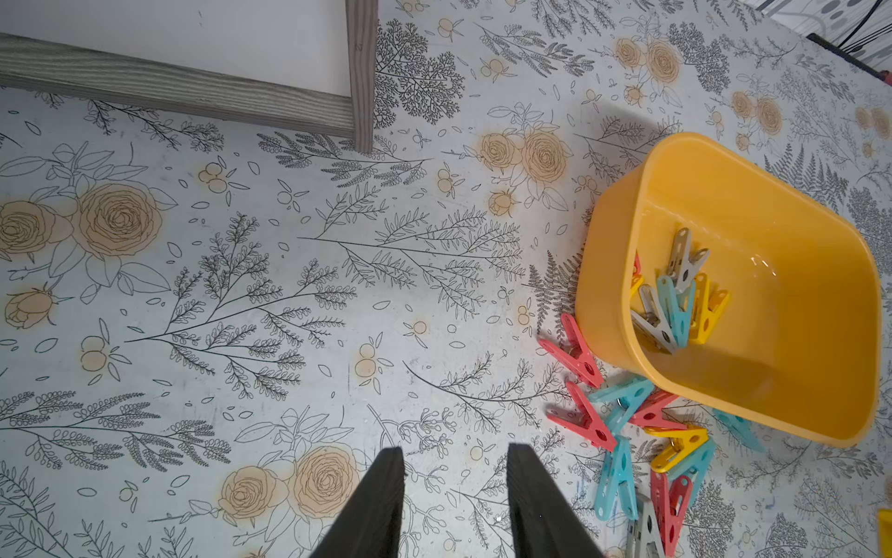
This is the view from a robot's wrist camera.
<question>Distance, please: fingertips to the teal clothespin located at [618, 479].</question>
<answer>Around 8.0 inches, I'd say.</answer>
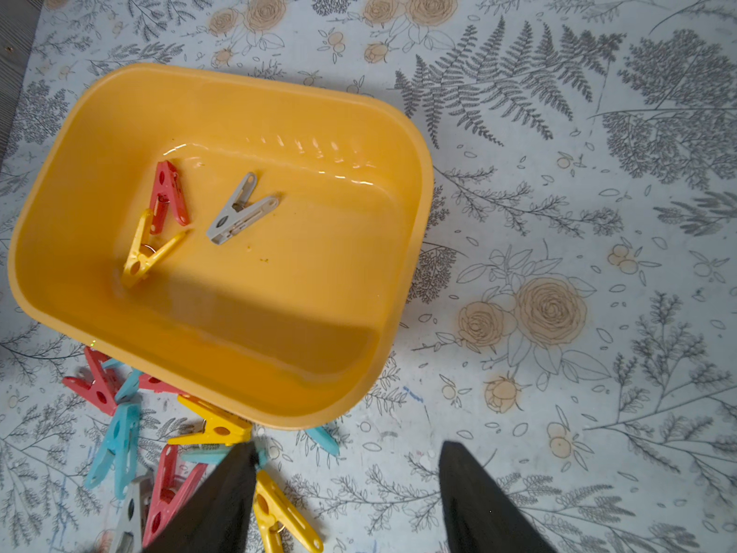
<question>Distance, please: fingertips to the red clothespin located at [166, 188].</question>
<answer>Around 9.5 inches, I'd say.</answer>
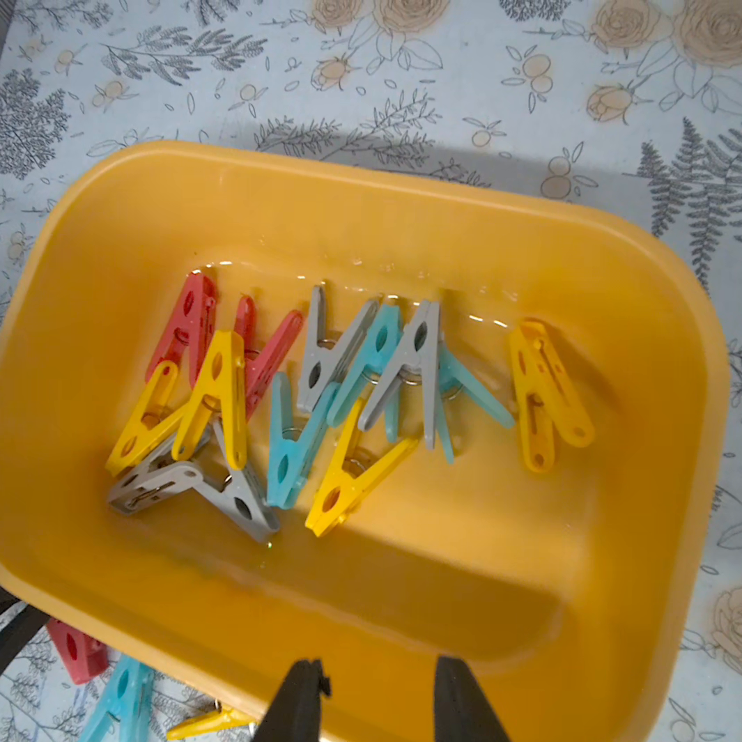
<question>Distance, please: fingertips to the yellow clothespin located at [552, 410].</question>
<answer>Around 4.8 inches, I'd say.</answer>
